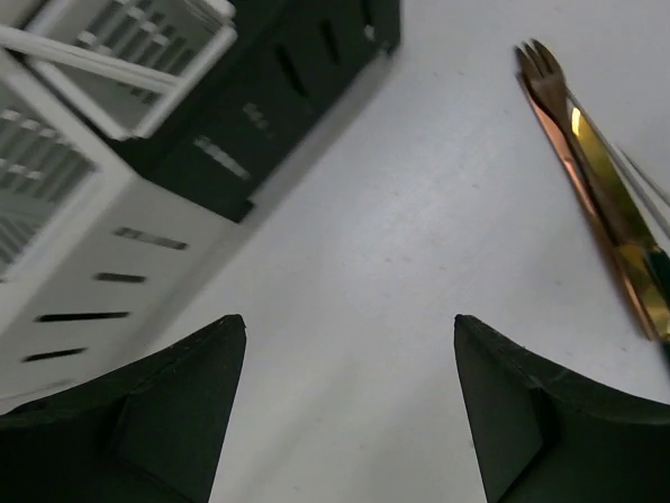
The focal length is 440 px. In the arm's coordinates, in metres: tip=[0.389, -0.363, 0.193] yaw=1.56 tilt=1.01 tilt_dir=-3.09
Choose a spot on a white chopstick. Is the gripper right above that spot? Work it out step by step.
White chopstick: at (43, 47)
Where the gripper would land: (378, 326)
Error right in the image ≈ -0.155 m
Error up in the image ≈ 0.137 m
Image right, in the arm's axes = (cos(yaw), sin(yaw)) = (cos(1.56), sin(1.56)) = (0.011, 1.000)
Image up, in the arm's axes = (-sin(yaw), cos(yaw)) = (-1.000, 0.011)
Move = error right × image right + error up × image up = -0.155 × (0.011, 1.000) + 0.137 × (-1.000, 0.011) = (-0.139, -0.153) m
Target = tip + move = (0.389, -0.363) + (-0.139, -0.153) = (0.250, -0.516) m
Length of the move = √((-0.139)² + (-0.153)²) = 0.207 m
Lined up (within 0.02 m)? 0.207 ≥ 0.02, so no
